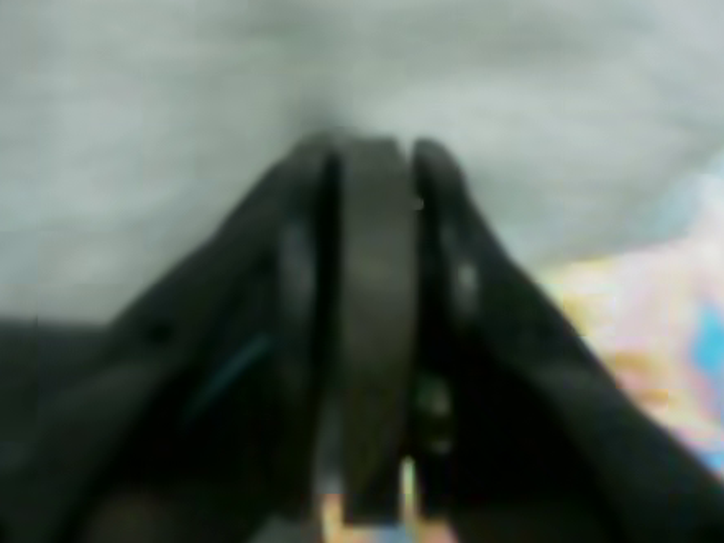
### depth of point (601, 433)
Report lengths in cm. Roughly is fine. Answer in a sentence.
The range from the camera to point (601, 433) is 7 centimetres.

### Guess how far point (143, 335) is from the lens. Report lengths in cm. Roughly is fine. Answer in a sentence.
Looking through the camera, point (143, 335) is about 8 centimetres away.

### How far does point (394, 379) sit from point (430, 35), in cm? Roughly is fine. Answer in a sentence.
As the crow flies, point (430, 35) to point (394, 379) is 9 centimetres.

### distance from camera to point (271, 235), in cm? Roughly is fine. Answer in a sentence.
The camera is separated from point (271, 235) by 10 centimetres.

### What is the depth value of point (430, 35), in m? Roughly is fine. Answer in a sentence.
Seen from the camera, point (430, 35) lies at a depth of 0.17 metres.

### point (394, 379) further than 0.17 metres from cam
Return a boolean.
false

